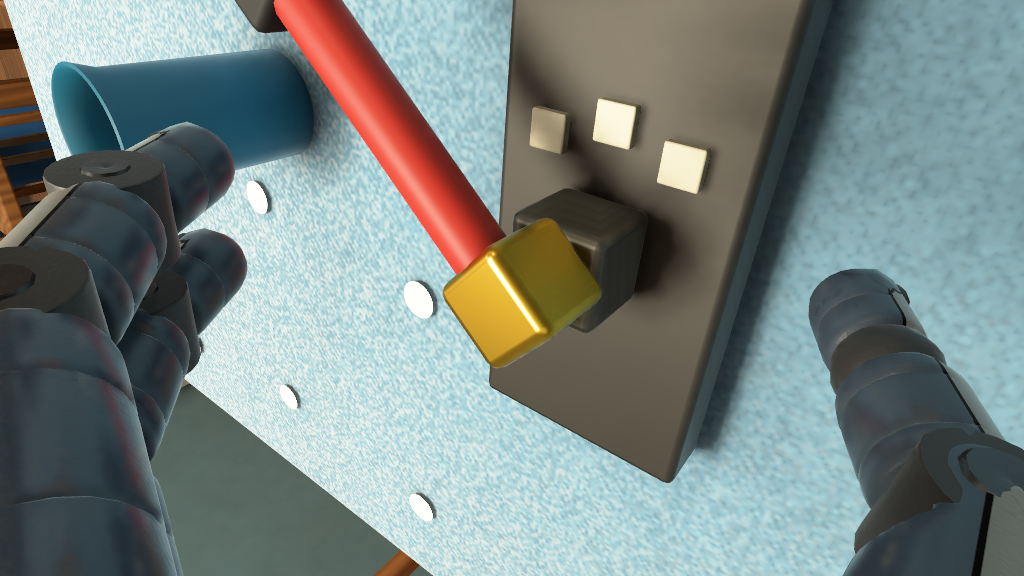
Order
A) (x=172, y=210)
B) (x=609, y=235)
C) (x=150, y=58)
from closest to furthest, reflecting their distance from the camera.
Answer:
(x=172, y=210) < (x=609, y=235) < (x=150, y=58)

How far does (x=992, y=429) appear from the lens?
85 mm

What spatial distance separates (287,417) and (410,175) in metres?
0.463

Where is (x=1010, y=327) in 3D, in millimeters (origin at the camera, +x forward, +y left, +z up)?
(204, -169, -13)

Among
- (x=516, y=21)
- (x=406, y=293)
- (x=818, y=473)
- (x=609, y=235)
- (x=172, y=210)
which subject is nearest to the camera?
(x=172, y=210)

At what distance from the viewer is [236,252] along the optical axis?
128 millimetres

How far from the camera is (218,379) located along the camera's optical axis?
2.173 feet

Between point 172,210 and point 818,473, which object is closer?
point 172,210

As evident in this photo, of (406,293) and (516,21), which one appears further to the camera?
(406,293)

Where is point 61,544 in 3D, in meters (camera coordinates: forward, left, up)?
(0.043, 0.032, -0.018)

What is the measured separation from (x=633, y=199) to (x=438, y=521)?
1.168 ft

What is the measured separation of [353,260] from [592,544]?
247 millimetres

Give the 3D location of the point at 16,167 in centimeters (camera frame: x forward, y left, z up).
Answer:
(267.2, 220.2, 53.5)

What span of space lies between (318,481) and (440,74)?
45.1 cm

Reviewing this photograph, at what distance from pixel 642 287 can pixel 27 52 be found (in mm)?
729

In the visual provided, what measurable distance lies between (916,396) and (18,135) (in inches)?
136.50

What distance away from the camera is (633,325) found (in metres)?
0.257

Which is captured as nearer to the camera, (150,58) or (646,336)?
(646,336)

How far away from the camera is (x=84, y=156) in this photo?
96 mm

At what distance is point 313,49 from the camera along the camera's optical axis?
0.204 metres

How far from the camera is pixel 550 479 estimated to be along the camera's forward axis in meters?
0.383

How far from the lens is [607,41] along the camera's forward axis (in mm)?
217

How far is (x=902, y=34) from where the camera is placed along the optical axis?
7.56 inches
